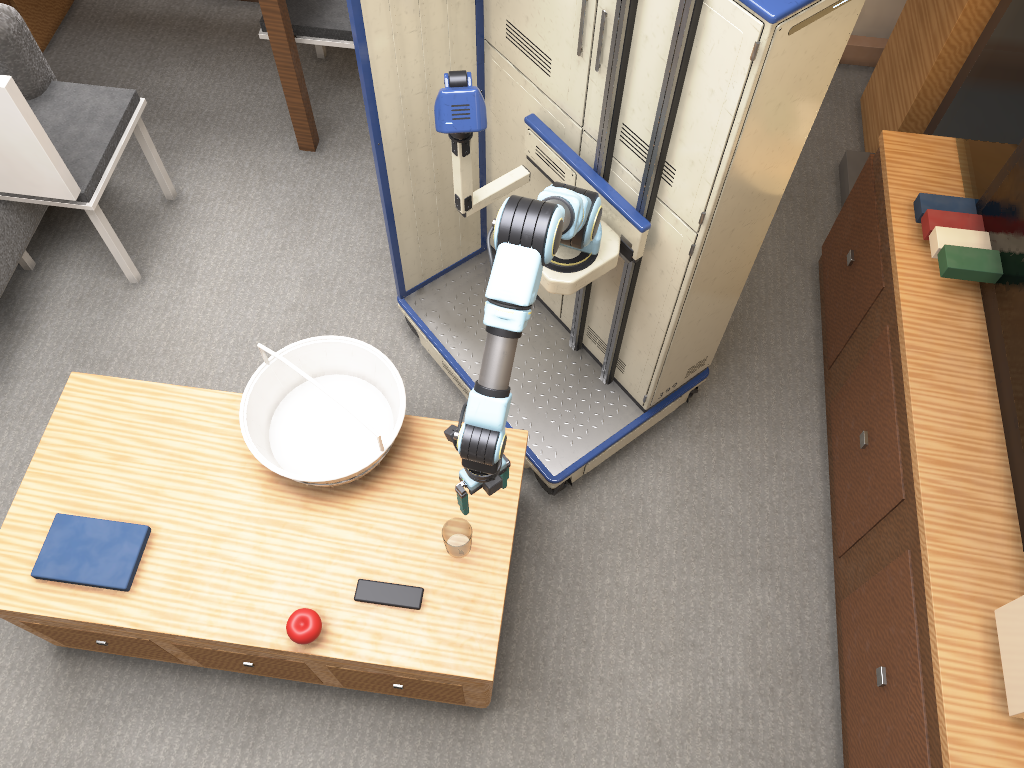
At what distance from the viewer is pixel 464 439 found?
141.8cm

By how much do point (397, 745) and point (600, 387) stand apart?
42.78 inches

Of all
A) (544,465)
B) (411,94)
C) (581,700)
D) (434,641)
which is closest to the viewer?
(434,641)

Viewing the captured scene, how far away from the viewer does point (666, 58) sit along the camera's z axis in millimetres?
1522

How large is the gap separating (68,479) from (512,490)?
105.2 centimetres

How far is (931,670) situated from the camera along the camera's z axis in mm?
1727

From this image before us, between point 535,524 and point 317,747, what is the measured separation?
800 millimetres

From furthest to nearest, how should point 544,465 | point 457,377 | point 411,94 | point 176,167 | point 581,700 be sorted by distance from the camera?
point 176,167
point 457,377
point 544,465
point 581,700
point 411,94

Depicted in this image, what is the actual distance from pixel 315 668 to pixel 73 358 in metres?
1.349

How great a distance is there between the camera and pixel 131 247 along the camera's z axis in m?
2.874

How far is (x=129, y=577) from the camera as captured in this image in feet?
6.215

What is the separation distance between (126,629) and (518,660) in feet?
3.112

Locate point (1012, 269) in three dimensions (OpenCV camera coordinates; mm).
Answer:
(1142, -261, 1957)

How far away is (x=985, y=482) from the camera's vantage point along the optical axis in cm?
187.0

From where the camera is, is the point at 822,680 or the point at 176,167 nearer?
the point at 822,680

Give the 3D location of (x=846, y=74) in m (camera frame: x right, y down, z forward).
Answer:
(1.305, -1.207, 3.346)

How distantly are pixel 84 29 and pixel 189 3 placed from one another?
0.418m

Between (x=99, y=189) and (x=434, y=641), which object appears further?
(x=99, y=189)

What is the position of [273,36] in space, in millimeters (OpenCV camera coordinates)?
(-744, -1084, 2675)

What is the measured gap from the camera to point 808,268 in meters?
2.876

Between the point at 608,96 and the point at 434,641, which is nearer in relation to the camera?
the point at 608,96

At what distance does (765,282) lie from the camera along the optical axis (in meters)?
2.845

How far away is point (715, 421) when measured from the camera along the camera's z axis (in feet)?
8.485
